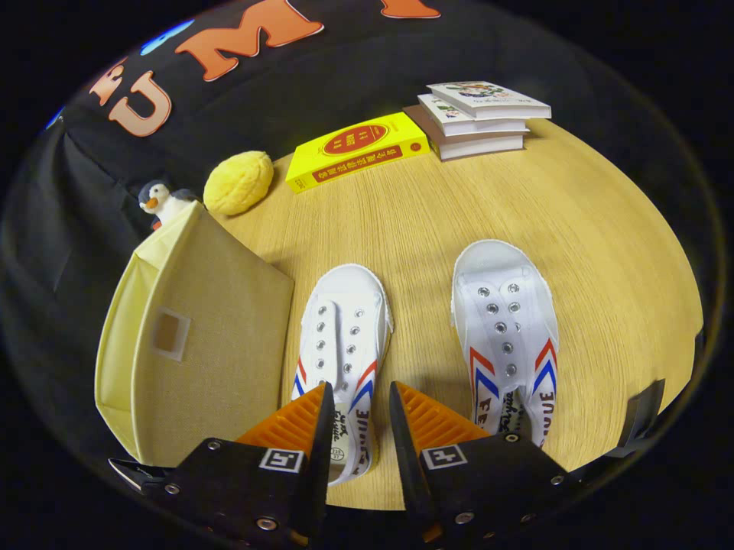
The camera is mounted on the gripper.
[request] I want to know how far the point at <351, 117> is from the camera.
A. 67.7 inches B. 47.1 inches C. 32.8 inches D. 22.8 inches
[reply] D.
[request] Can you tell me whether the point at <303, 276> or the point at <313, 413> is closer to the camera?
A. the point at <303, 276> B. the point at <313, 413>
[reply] B.
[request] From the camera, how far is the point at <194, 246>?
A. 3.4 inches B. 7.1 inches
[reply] B.
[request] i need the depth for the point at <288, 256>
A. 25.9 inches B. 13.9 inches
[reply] B.
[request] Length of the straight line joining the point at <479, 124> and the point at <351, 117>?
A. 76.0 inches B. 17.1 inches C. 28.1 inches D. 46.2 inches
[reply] B.
